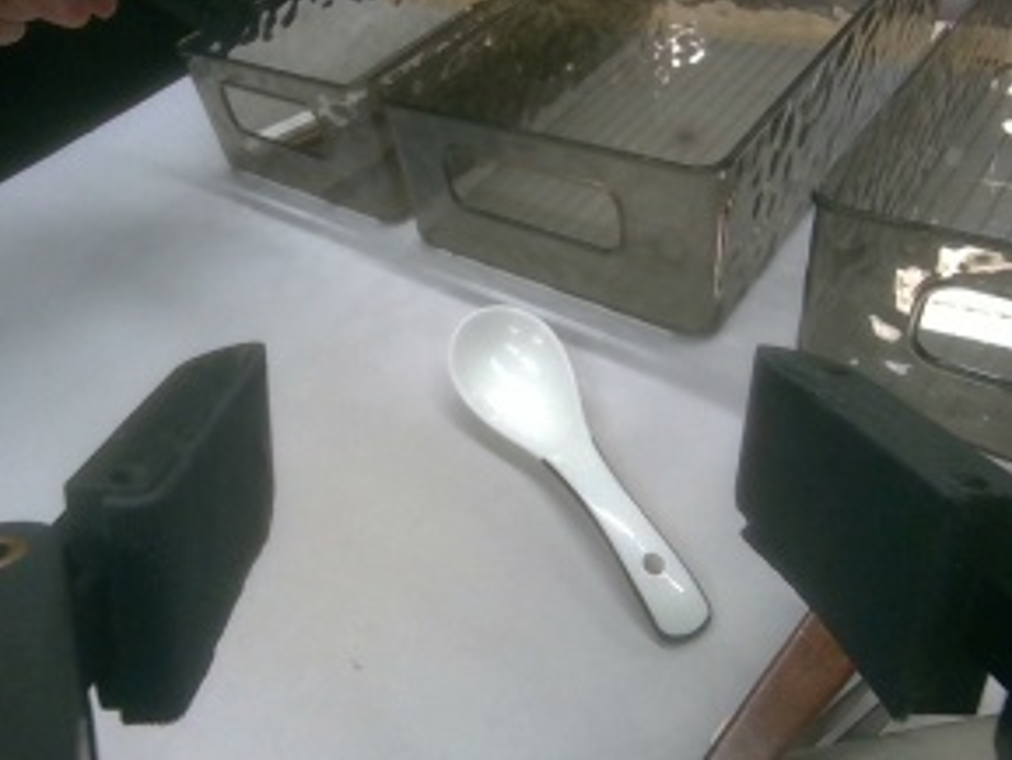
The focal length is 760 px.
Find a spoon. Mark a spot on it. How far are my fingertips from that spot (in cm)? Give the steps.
Where the fingertips would meet: at (497, 384), depth ≈ 11.2 cm
Spoon: at (506, 351), depth ≈ 28.6 cm
Forward = object depth − fingertip depth = 28.6 − 11.2 = 17.4 cm
Right of the fingertips ≈ 1.7 cm
Down from the fingertips ≈ -0.2 cm
Total distance = √(forward² + right² + down²) = √(17.4² + 1.7² + (-0.2)²) = 17.5 cm
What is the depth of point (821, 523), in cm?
8.4
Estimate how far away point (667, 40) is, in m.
0.467
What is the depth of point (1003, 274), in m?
0.191
